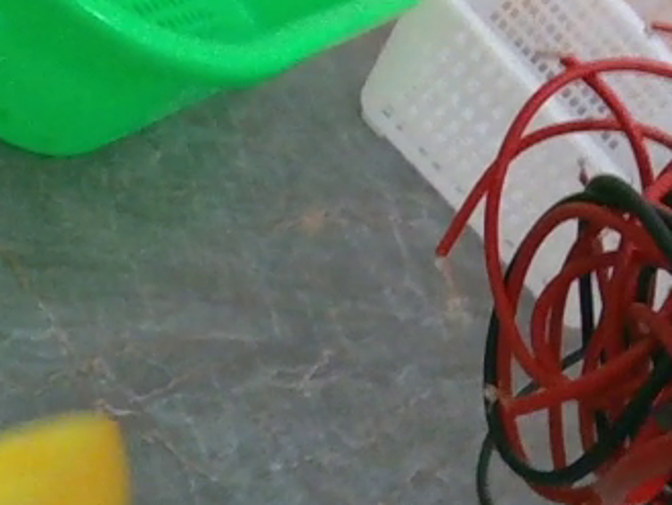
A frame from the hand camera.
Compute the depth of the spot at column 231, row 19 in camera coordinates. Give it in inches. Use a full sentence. The spot at column 231, row 19 lies at roughly 17.0 inches from the camera.
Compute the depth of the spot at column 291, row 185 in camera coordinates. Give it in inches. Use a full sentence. The spot at column 291, row 185 lies at roughly 15.5 inches from the camera.
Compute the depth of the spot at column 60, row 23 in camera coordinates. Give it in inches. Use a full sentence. The spot at column 60, row 23 lies at roughly 9.2 inches from the camera.
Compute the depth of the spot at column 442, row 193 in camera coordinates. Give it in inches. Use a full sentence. The spot at column 442, row 193 lies at roughly 18.5 inches from the camera.
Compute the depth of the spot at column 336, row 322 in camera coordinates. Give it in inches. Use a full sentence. The spot at column 336, row 322 lies at roughly 14.2 inches from the camera.
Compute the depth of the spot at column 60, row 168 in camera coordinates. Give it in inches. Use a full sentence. The spot at column 60, row 168 lies at roughly 12.1 inches from the camera.
